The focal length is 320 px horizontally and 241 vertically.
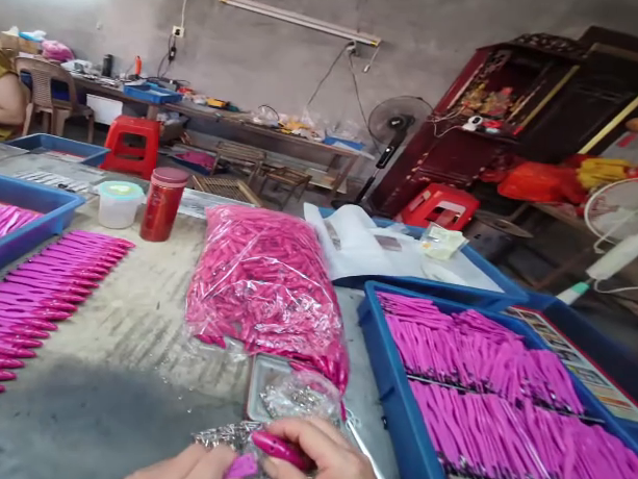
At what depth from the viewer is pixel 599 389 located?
0.90 meters

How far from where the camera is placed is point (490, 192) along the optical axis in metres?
3.52

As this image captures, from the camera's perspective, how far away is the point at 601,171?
8.638 ft

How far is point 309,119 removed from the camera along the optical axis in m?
2.51

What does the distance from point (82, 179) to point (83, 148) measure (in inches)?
25.58

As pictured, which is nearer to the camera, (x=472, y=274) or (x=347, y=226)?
(x=347, y=226)

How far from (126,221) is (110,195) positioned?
0.277 feet

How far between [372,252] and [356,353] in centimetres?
26.2

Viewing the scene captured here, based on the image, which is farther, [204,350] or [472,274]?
[472,274]

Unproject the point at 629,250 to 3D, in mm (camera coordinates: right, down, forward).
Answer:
(1366, 38, 1836)

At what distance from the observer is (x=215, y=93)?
2.48 meters

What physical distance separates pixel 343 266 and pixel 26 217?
54.9 cm

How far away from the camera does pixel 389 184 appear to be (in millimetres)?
3100

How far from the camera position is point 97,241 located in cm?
51.4

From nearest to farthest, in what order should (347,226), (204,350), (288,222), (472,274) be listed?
(204,350), (288,222), (347,226), (472,274)

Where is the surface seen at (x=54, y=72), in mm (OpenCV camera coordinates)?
(-1586, -1335, 1500)

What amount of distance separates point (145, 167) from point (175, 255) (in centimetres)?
197.3

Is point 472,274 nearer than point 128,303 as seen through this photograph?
No

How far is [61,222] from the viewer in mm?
484

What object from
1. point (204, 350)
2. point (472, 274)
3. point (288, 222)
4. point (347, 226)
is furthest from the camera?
point (472, 274)

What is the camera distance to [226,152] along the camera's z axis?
203.5cm

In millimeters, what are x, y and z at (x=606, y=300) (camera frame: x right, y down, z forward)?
(2014, 532, 2978)

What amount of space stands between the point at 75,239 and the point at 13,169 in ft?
1.32
